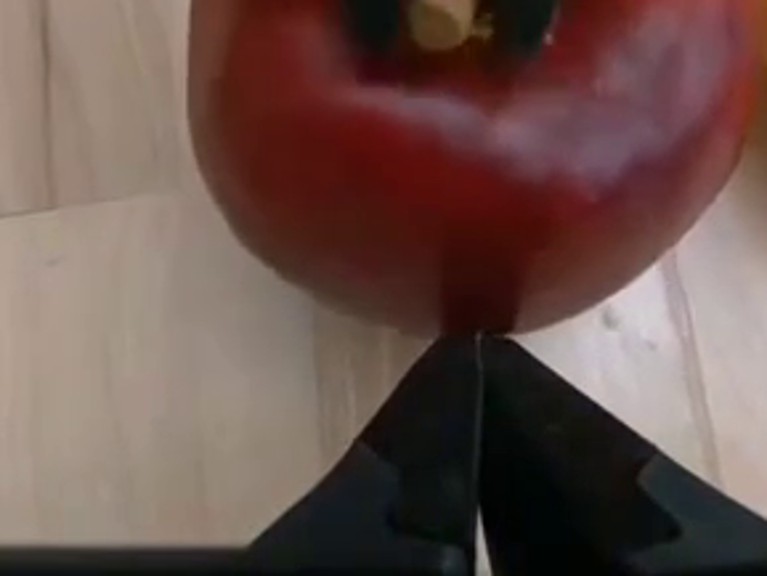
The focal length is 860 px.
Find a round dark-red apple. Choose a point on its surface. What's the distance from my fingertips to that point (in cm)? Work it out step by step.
Where the fingertips would meet: pixel (489, 366), depth ≈ 10.9 cm
Round dark-red apple: pixel (460, 184), depth ≈ 8.9 cm
Forward = object depth − fingertip depth = 8.9 − 10.9 = -2.0 cm
Right of the fingertips ≈ -0.5 cm
Down from the fingertips ≈ -2.2 cm
Straight-line distance = √(forward² + right² + down²) = √((-2.0)² + (-0.5)² + (-2.2)²) = 3.0 cm
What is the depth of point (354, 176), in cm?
9.1
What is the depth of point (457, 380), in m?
0.089
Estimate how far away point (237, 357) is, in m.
0.163
